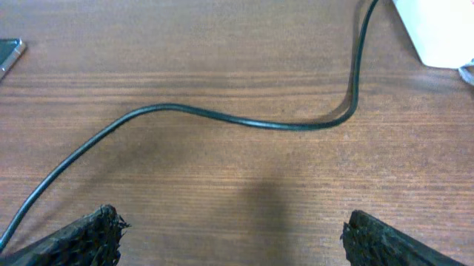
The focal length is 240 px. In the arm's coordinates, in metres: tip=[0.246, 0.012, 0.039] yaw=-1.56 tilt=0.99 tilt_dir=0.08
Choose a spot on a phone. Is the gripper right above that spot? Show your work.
Phone: at (12, 45)
Where the gripper would land: (243, 239)
Gap right in the image ~ -0.240 m
Gap up in the image ~ 0.187 m
Image right, in the arm's axes = (cos(yaw), sin(yaw)) = (cos(-1.56), sin(-1.56)) = (0.011, -1.000)
Image up, in the arm's axes = (-sin(yaw), cos(yaw)) = (1.000, 0.011)
Move = gap right * image right + gap up * image up = -0.240 * (0.011, -1.000) + 0.187 * (1.000, 0.011) = (0.184, 0.242) m
Goal = tip + move = (0.246, 0.012) + (0.184, 0.242) = (0.430, 0.254) m
Distance to move = sqrt(0.184**2 + 0.242**2) = 0.304 m
Lined up (within 0.02 m)? 0.304 >= 0.02, so no
